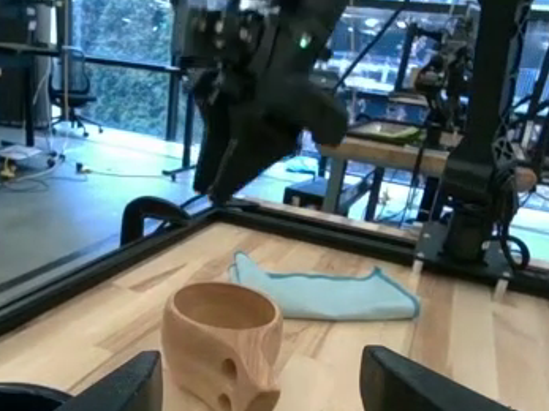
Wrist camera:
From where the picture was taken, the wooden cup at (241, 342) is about 35.0 cm away.
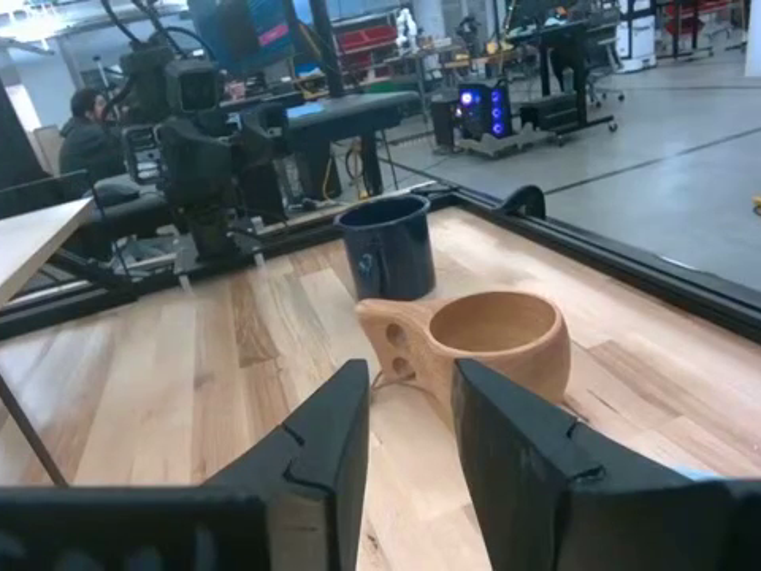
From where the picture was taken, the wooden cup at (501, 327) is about 36.8 cm away.
